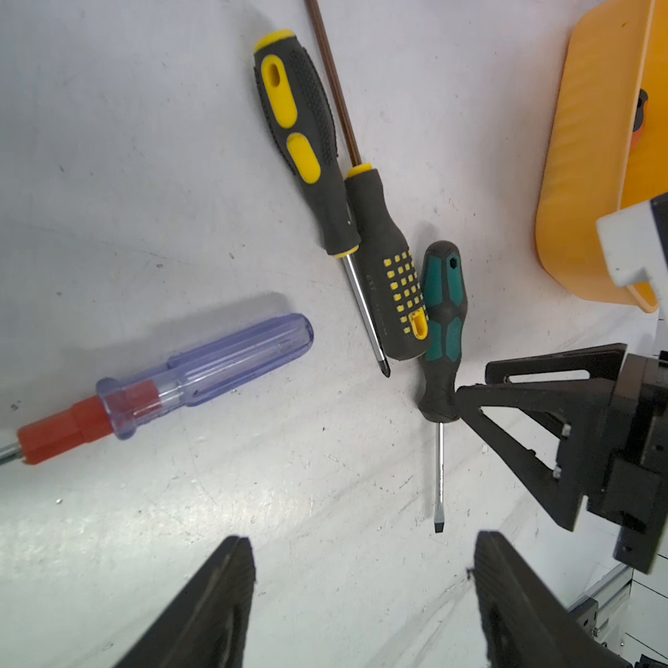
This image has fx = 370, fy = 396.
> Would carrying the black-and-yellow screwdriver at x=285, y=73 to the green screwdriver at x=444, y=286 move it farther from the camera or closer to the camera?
farther
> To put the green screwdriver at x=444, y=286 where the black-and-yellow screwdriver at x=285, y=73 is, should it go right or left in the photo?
left
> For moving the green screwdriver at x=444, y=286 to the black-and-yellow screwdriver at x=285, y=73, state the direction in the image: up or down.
up
